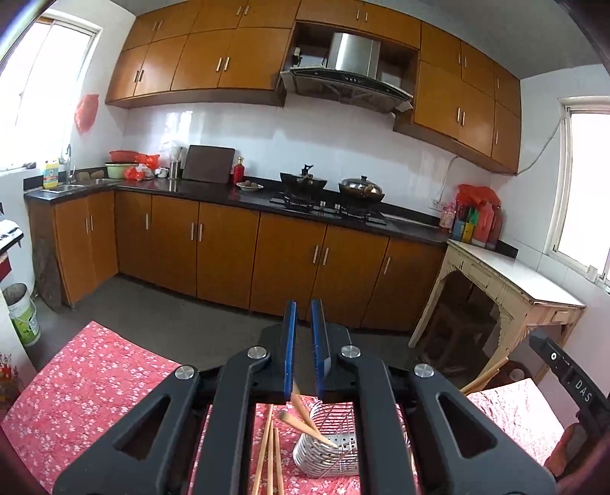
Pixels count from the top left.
**Question:** Which of the point at 158,281 or the point at 335,178 is the shorter distance from the camera?
**Answer:** The point at 158,281

**Question:** Estimate the distance from the camera to the point at 405,208.
**Answer:** 1.81 metres

**Question:** The black counter located at 213,192 vs the point at 469,218: is the first one farther from the camera? Write 1 for yes and 0 for no.
**Answer:** 0

